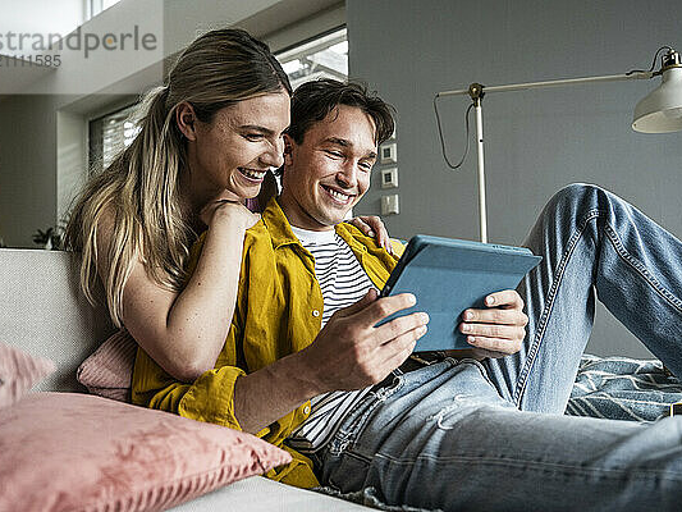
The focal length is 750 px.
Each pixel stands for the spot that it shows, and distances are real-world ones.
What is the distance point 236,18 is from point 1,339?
11.0 ft

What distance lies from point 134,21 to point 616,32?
3.37 metres

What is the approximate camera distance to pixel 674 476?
2.28 ft

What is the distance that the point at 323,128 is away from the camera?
145cm

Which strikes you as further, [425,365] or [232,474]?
[425,365]

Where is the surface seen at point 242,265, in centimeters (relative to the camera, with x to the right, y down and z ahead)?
(-16, 2, 125)

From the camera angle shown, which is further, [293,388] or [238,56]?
[238,56]

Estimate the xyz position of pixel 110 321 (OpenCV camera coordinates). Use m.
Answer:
(-0.39, 0.11, 1.26)

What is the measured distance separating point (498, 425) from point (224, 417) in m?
0.37

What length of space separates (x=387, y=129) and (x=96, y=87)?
14.5 ft

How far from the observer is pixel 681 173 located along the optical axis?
2608mm

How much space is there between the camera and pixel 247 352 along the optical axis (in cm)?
119

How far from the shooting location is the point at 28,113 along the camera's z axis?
631cm

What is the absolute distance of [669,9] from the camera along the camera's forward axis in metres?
2.65

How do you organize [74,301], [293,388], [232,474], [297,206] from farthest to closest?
1. [297,206]
2. [74,301]
3. [293,388]
4. [232,474]

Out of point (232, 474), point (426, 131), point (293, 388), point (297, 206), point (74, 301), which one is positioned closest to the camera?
point (232, 474)

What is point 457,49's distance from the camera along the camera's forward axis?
3.30m

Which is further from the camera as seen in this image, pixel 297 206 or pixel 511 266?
pixel 297 206

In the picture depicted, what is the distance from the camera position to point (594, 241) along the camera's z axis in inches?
47.8

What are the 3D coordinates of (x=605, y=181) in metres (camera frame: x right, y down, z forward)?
(0.99, -0.28, 2.78)

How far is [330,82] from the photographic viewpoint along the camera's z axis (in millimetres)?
1490

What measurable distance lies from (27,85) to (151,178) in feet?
18.1

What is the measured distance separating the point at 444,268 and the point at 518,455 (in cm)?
26
